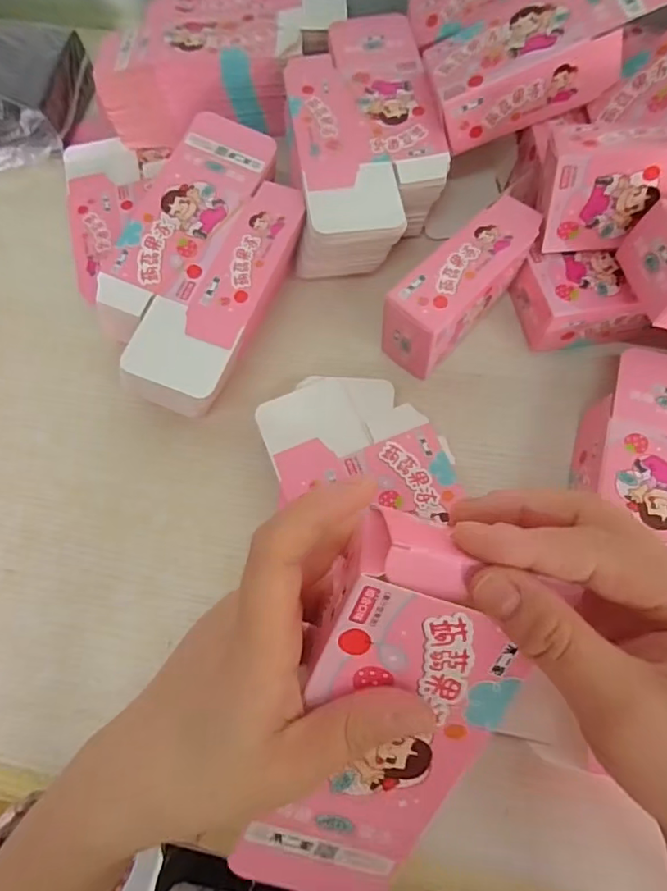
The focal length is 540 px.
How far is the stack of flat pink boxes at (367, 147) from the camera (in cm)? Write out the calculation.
Edge pixels: (360, 18), (376, 269)
Actual size ~ 20.8 cm
Size in pixels = sqrt((376 - 360)**2 + (269 - 18)**2) = 252 px
Depth = focal length * actual size / size in pixels = 540 * 20.8 / 252 = 44.6 cm
